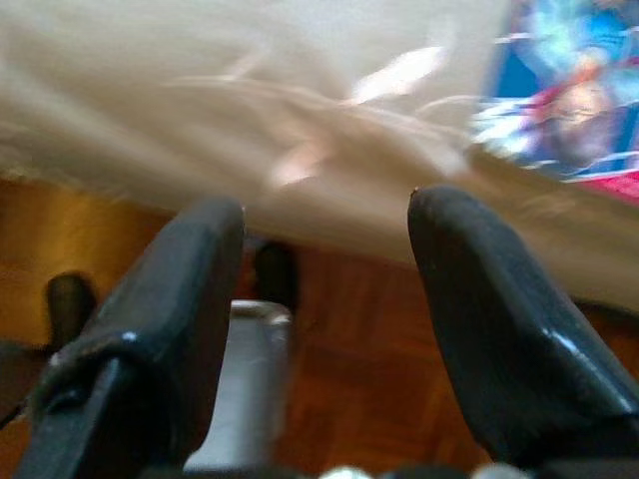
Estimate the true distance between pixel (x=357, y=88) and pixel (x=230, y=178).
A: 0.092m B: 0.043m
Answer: A
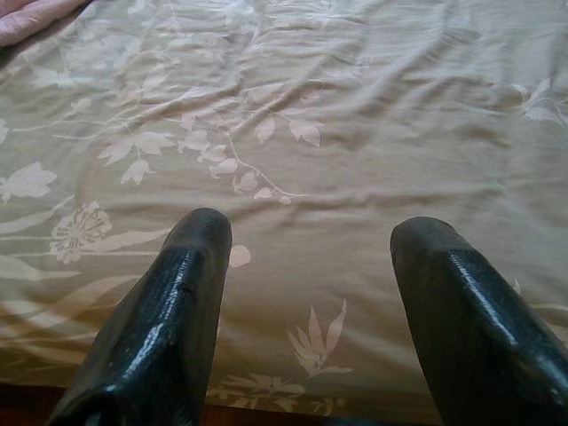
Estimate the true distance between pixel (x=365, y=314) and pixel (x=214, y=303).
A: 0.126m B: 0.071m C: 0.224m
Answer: C
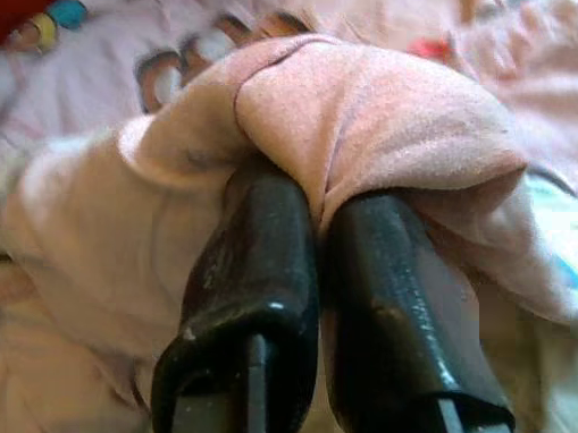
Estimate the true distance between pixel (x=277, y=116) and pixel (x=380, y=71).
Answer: 0.022m
